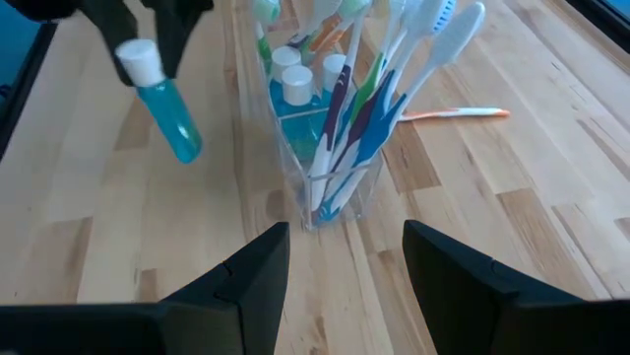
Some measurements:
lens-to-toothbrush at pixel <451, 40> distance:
6 inches
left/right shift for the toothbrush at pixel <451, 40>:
right by 2 inches
